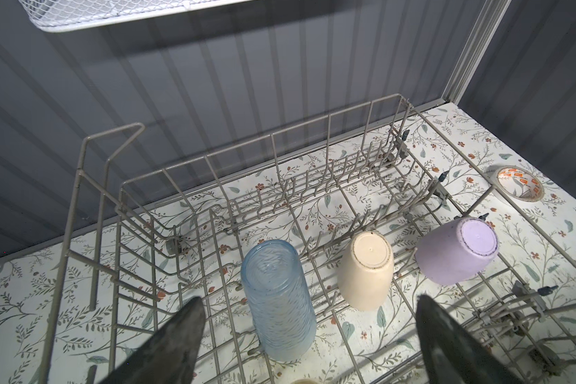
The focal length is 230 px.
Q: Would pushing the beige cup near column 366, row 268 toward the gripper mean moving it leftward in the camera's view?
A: yes
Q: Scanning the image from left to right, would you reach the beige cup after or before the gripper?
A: after
